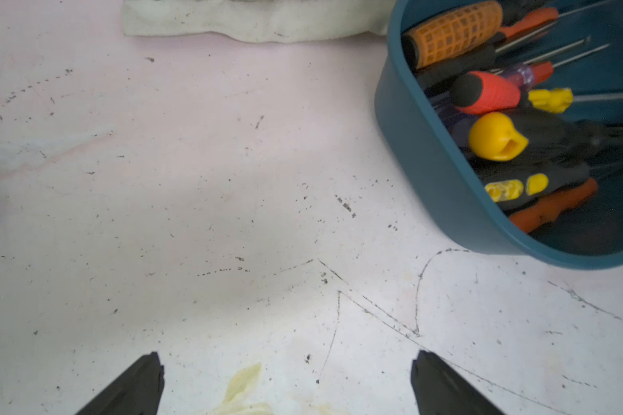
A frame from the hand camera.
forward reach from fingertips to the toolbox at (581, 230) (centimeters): 7.6
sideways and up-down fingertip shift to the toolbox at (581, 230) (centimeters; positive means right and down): [17.3, -1.1]
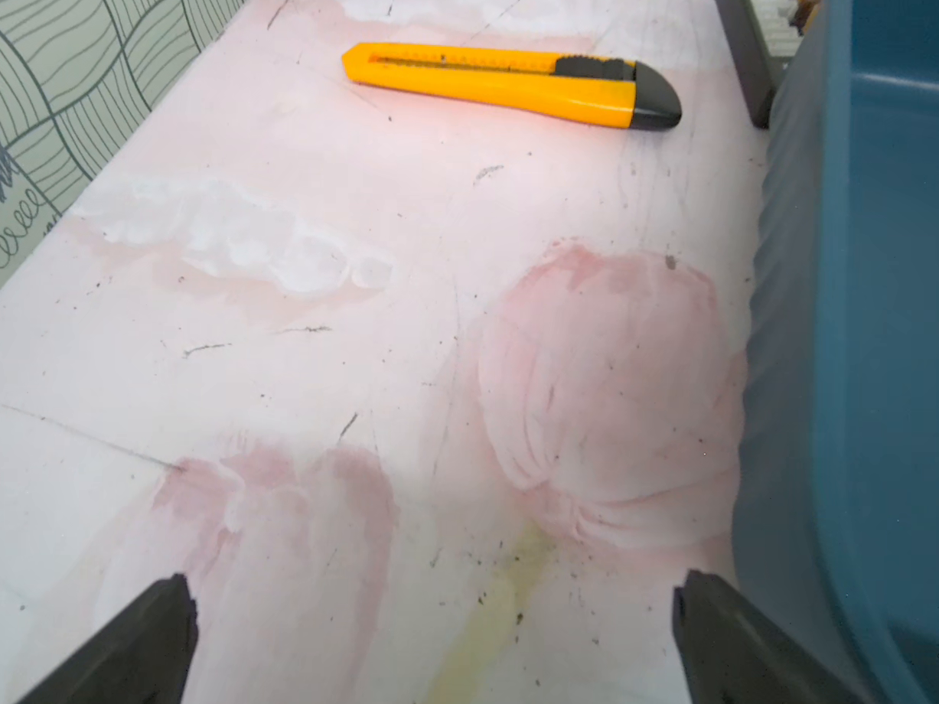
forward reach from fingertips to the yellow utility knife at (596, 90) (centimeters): 18.1
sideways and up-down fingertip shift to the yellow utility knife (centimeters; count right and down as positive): [6.9, -6.9]
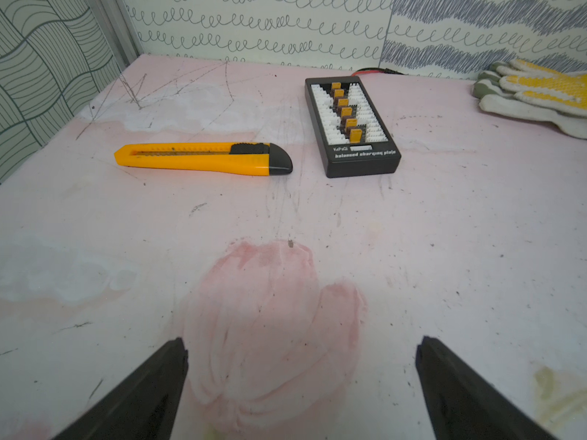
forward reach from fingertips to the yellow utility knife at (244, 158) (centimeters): 15.9
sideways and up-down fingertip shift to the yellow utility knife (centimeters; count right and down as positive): [-5.3, -3.0]
